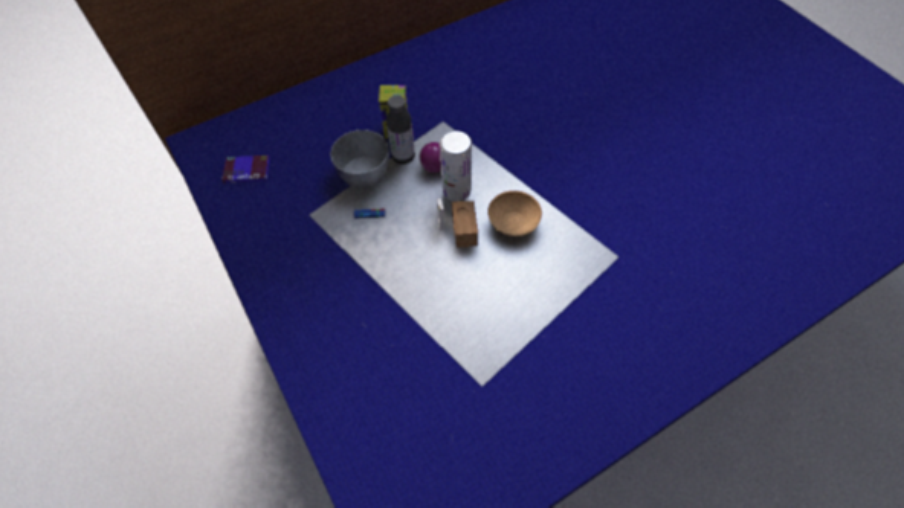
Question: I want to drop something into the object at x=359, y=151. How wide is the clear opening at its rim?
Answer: 10.1cm

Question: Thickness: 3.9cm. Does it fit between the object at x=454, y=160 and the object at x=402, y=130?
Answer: yes

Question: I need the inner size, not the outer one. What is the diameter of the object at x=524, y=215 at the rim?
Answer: 8.8cm

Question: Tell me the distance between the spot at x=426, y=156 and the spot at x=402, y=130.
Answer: 6.5cm

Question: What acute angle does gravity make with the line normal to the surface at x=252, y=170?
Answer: 1 degree

